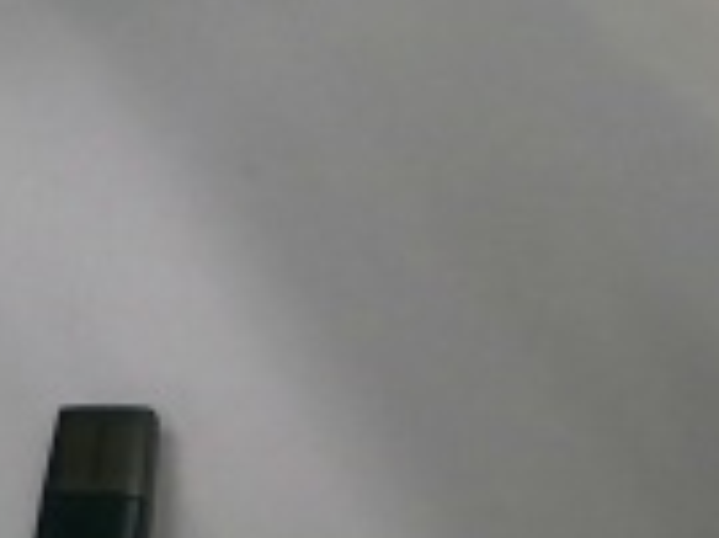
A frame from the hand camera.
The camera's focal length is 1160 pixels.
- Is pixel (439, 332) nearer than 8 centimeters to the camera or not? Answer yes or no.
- no
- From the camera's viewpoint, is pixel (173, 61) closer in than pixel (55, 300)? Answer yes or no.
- no
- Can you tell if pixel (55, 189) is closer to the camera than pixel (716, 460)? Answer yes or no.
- no
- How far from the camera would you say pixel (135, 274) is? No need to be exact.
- 20 centimeters
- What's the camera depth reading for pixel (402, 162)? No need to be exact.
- 21 centimeters
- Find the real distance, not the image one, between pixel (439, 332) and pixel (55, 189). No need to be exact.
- 8 centimeters
